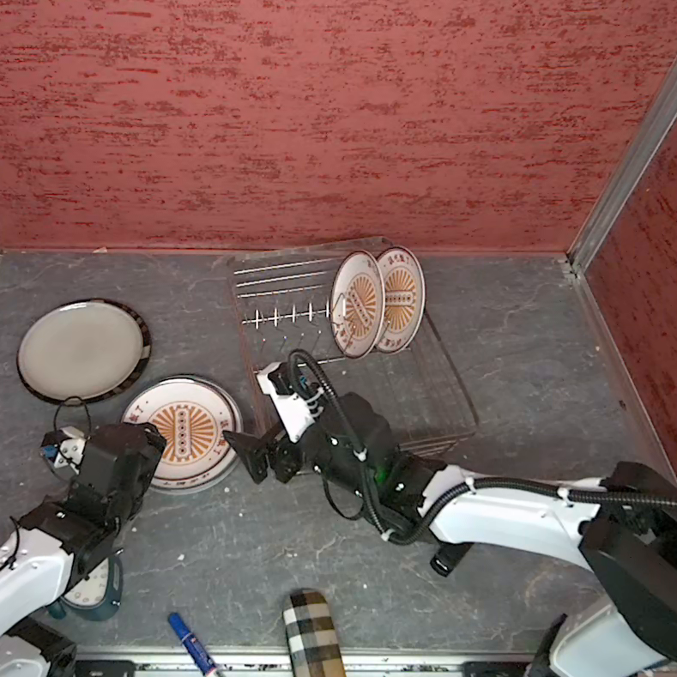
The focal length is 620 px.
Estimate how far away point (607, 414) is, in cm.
102.6
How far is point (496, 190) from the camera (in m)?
1.170
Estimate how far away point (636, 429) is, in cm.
104.9
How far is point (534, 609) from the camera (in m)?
0.826
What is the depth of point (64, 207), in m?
1.203
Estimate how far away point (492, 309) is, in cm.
117.2
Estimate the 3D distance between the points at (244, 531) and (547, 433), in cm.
51.8
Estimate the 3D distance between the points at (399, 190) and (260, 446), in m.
0.630
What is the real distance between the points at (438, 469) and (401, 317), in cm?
41.5
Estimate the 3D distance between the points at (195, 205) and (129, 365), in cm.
34.3
